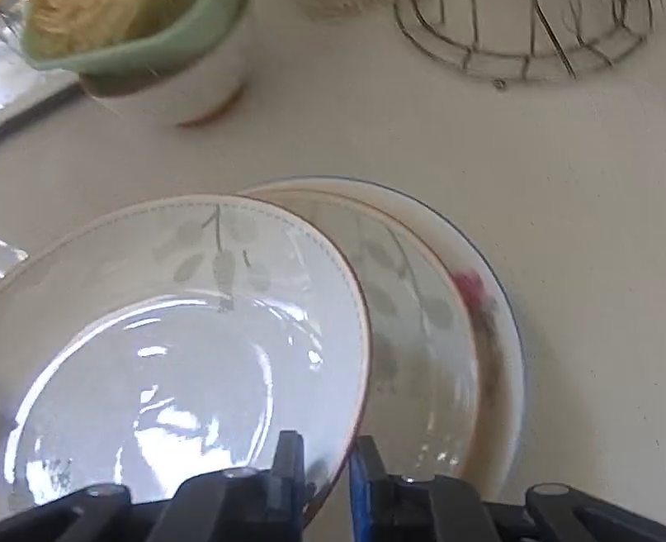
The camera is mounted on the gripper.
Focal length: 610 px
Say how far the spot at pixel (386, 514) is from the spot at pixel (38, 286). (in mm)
164 mm
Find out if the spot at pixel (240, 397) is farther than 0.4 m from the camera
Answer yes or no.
No
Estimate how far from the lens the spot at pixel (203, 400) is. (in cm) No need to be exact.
18 cm
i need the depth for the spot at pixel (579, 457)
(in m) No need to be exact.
0.22 m
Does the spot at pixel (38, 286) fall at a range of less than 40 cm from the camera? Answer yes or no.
Yes
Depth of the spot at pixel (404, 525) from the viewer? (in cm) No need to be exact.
9 cm
